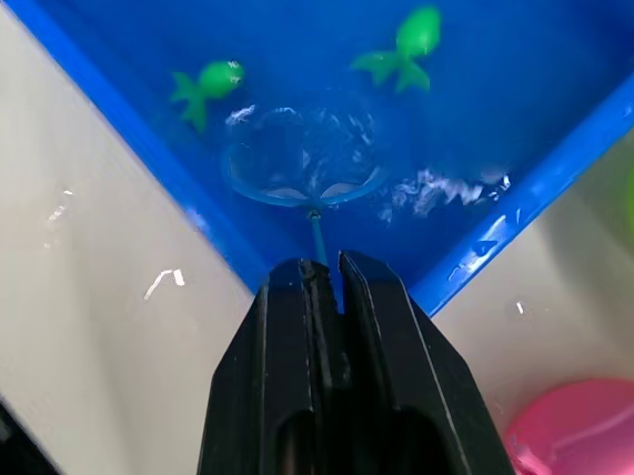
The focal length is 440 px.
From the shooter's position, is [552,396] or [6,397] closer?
[552,396]

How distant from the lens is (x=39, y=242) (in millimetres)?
270

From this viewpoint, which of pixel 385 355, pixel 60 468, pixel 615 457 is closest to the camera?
pixel 385 355

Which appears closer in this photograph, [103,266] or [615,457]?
[615,457]

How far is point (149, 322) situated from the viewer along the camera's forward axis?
9.85 inches

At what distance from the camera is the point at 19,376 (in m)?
0.26

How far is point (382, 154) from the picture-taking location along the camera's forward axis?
0.619ft

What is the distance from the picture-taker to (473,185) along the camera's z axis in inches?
7.48

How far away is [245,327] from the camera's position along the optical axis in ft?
0.23

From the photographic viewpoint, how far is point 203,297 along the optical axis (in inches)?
9.54

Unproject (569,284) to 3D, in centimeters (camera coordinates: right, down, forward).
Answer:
(11.5, 2.2, 20.2)

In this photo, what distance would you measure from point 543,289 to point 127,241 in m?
0.23

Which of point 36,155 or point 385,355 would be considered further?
point 36,155

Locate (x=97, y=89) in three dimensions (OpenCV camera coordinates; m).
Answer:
(-0.079, -0.053, 0.152)

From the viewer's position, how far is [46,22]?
15.9 cm

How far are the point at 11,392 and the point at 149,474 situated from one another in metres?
0.10

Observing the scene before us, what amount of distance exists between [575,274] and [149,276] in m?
0.22

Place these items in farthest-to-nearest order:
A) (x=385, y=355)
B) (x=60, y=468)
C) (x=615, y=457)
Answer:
(x=60, y=468) > (x=615, y=457) > (x=385, y=355)

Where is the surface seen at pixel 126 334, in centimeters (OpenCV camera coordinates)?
(-11.2, 5.7, 25.3)

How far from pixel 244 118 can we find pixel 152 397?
0.17m

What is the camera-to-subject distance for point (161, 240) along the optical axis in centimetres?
25.1

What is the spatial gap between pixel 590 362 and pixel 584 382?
0.01 m

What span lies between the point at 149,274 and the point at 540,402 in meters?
0.21
